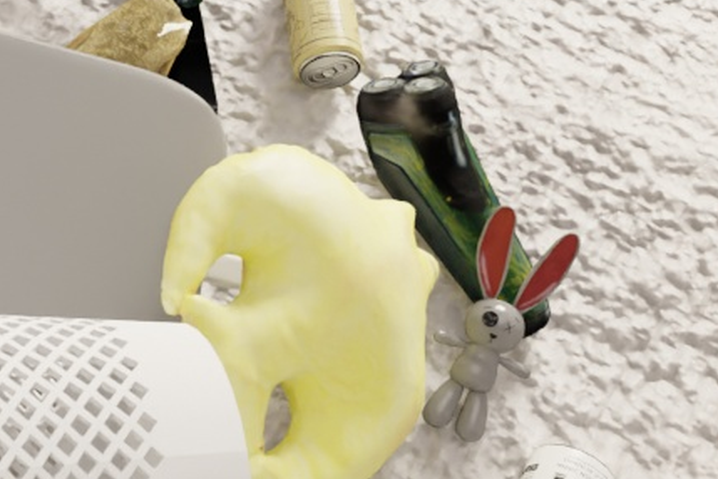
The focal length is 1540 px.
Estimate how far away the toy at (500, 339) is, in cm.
74.0
